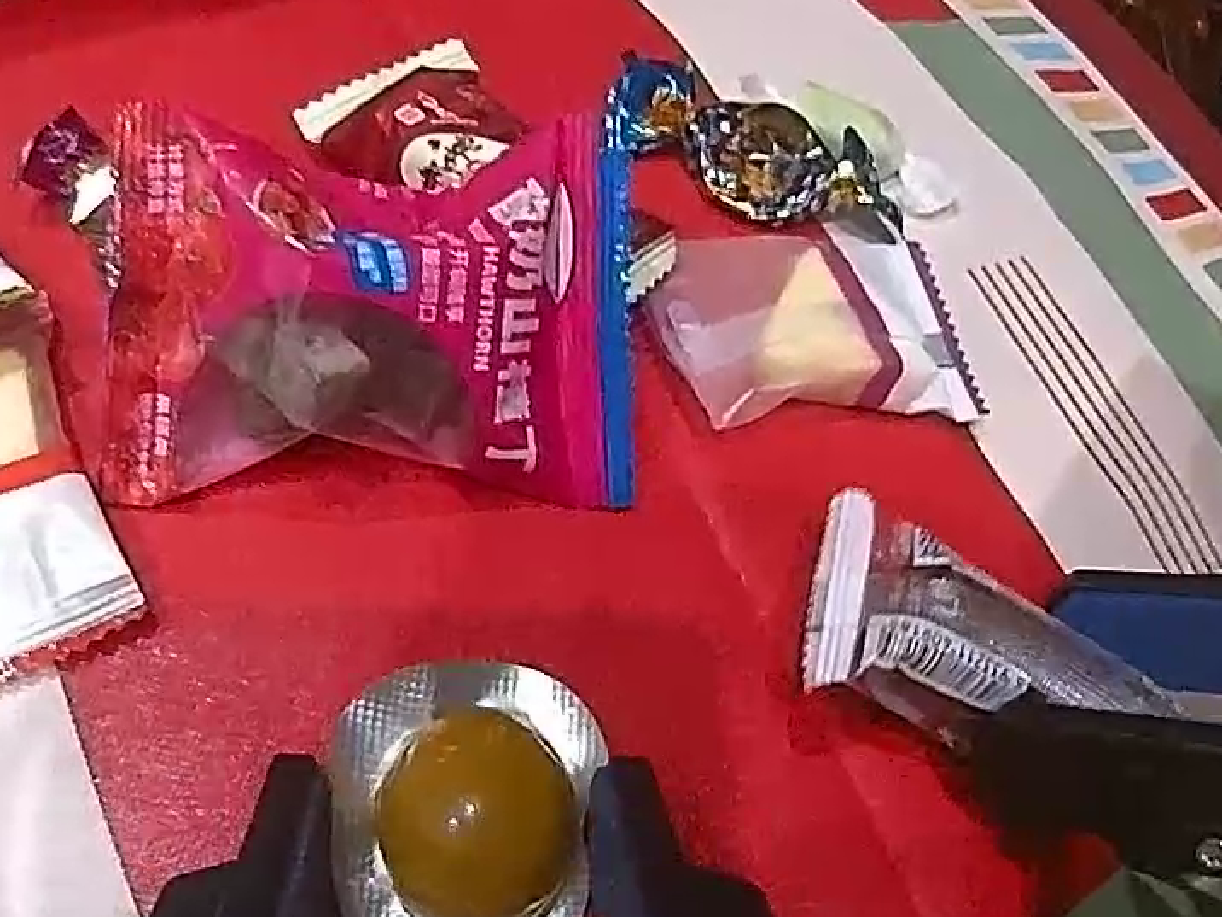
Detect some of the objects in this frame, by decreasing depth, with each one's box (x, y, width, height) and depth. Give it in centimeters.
- dark blue wrapped candy: [608, 53, 93, 102], 19.2 cm
- clear wrapped biscuit: [645, 227, 340, 203], 17.1 cm
- purple wrapped candy: [19, 108, 97, 123], 16.1 cm
- pink snack bag: [96, 102, 535, 405], 13.2 cm

